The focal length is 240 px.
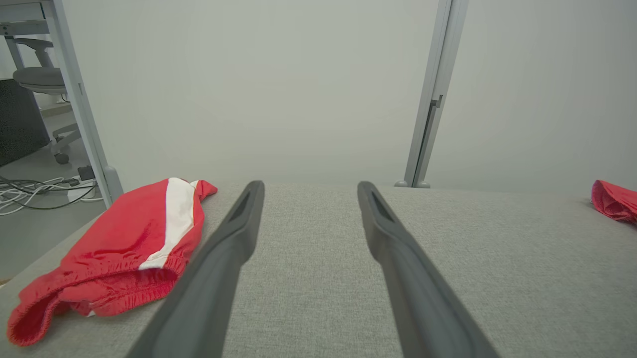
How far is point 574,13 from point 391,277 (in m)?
0.88

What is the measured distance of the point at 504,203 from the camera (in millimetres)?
414

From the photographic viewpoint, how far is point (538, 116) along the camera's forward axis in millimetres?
661

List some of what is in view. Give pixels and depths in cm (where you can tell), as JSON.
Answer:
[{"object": "crumpled garment", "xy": [114, 248], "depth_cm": 25.1}, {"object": "office chair", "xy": [40, 77]}]

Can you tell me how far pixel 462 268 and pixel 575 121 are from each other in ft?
2.40

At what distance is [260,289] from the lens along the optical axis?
9.52 inches

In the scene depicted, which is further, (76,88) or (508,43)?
(76,88)

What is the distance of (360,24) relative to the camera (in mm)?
596

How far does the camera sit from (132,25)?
617 mm

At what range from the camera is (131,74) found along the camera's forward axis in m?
0.67

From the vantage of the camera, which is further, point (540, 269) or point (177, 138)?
point (177, 138)

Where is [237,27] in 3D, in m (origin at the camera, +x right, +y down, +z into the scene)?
(-0.205, -0.363, 0.611)

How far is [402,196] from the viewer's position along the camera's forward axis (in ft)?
1.41

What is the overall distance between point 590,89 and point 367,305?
86.7cm

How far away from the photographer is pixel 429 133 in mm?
706

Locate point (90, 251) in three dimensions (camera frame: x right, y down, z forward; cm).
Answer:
(-23.2, 8.3, 23.9)

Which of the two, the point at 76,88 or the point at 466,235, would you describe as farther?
the point at 76,88

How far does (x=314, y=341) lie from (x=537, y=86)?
2.673ft
